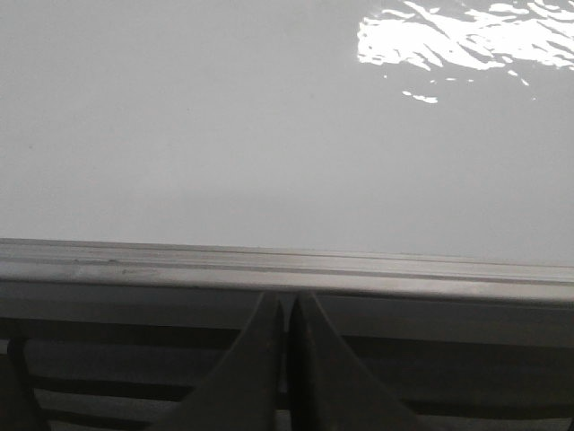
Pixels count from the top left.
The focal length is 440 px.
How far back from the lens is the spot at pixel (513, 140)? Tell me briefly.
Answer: 21.3 centimetres from the camera.
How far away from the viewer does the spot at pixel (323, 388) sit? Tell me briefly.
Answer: Maybe 7.2 centimetres.
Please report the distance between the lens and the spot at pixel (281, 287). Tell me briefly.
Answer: Roughly 19.9 centimetres.
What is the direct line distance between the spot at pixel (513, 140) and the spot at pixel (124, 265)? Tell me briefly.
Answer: The distance is about 19.0 centimetres.
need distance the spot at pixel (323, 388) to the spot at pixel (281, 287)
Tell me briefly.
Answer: Around 12.8 centimetres, point to point.
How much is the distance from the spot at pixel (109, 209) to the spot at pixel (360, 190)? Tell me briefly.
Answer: About 12.6 centimetres.
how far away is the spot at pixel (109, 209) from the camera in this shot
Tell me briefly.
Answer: Somewhere near 22.5 centimetres.
